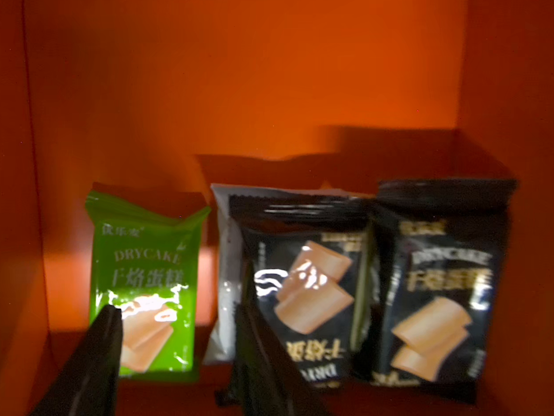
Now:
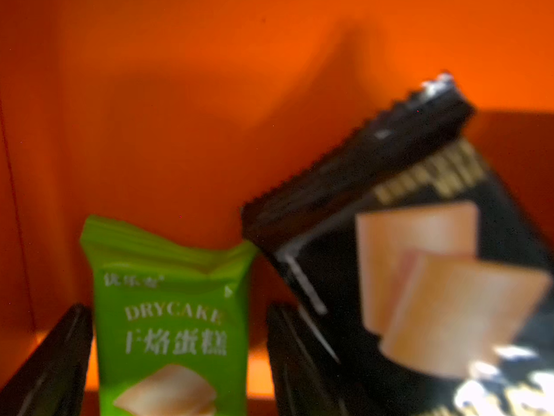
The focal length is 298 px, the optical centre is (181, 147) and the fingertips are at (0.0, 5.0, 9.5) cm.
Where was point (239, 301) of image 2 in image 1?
[193, 248]
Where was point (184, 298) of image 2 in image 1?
[156, 245]
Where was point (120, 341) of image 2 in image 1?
[109, 276]
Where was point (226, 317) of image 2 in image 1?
[183, 259]
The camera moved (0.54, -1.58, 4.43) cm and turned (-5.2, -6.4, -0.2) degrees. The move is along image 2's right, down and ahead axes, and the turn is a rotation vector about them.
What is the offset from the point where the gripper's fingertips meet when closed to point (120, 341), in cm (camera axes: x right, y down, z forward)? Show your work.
Match in image 1: (109, 276)
Lens distortion: small
Without the rotation = (109, 276) rotated by (5.2, 6.4, 0.2) degrees = (145, 243)
Parallax in y = 243 - 341 = -98 px
Pixels from centre = 243 - 147 = 96 px
Depth = (focal length * move down - pixels from centre * move ahead) / parallax = (298 * (-1.58) - 96 * 4.43) / (-98) = (-470.84 - 425.28) / (-98) = -896.12 / (-98) = 9.1 cm
Right of the camera: about -1.8 cm
Down from the camera: about 5.6 cm
Offset = (right, down, depth) - fingertips = (-1.8, 5.6, 9.1) - (0.0, 5.0, 9.5) = (-1.8, 0.6, -0.4) cm
Is that point where the fingertips would close? yes
